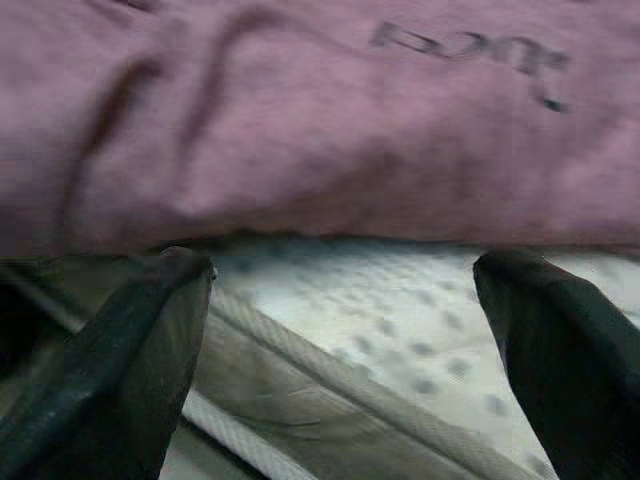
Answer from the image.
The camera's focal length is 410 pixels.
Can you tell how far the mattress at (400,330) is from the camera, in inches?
6.9in or so.
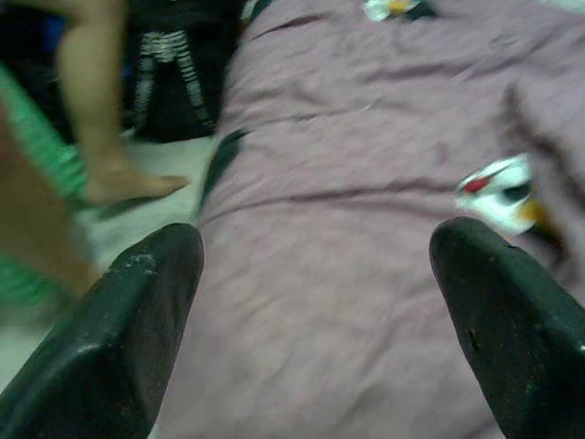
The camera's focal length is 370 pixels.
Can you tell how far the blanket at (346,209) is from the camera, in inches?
10.9in or so.
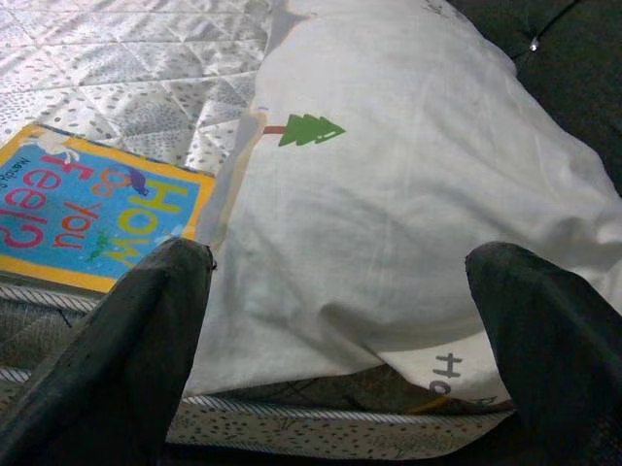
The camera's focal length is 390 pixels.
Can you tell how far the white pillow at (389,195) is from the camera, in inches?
10.4in or so.
